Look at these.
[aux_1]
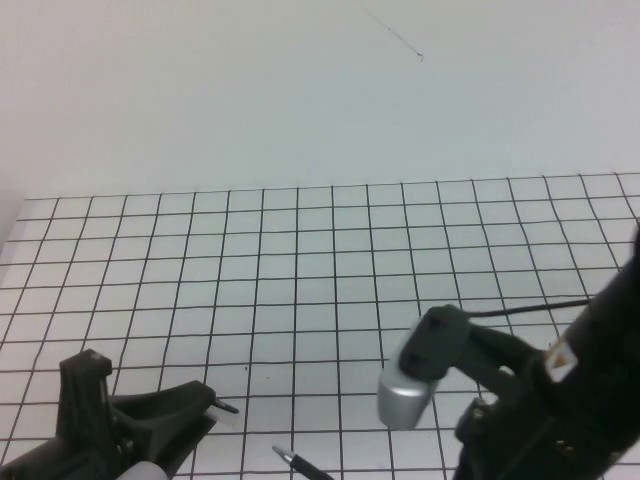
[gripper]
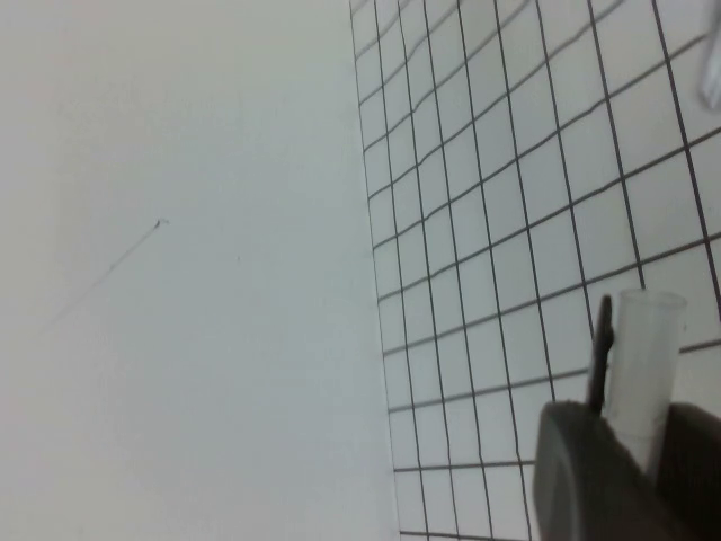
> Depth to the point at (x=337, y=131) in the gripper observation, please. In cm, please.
59.5 cm
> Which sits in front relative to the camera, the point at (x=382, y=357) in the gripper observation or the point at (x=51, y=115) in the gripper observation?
The point at (x=51, y=115) in the gripper observation
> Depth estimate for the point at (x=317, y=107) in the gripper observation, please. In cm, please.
59.0 cm
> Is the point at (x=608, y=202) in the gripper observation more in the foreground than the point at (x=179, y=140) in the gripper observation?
Yes
